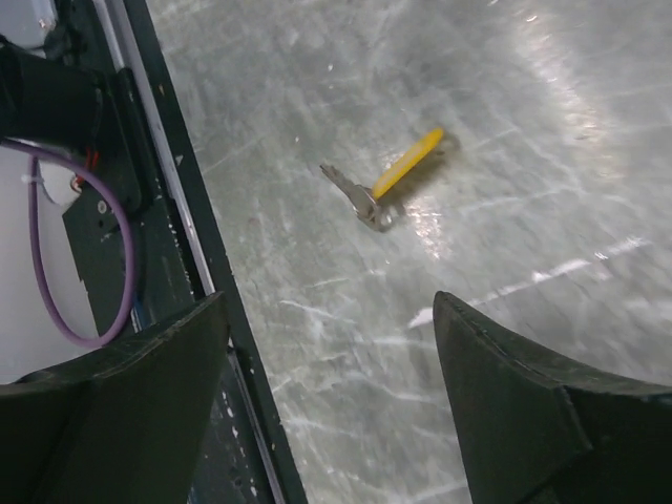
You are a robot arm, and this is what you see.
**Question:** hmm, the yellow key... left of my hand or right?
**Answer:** right

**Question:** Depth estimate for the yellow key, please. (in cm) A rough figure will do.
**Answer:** 19 cm

